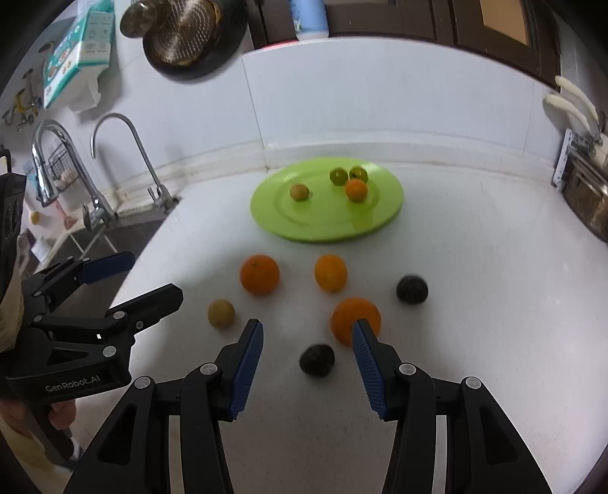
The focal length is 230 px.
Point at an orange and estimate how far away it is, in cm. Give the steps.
Pixel: (353, 309)
Edges: (331, 329), (378, 311)
Size in the image = √((378 - 331)² + (329 - 311)²) = 50 px
Physical size ≈ 3.9 cm
Distance = focal length × physical size / size in the image = 230 × 3.9 / 50 = 17.9 cm
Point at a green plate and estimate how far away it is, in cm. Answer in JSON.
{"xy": [326, 217], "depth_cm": 30.0}
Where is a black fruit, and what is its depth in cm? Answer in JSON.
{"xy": [317, 361], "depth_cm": 16.1}
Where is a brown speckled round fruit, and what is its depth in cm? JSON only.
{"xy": [298, 191], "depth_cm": 32.1}
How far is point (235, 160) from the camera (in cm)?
43.5
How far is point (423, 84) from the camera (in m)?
0.284
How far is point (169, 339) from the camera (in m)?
0.210
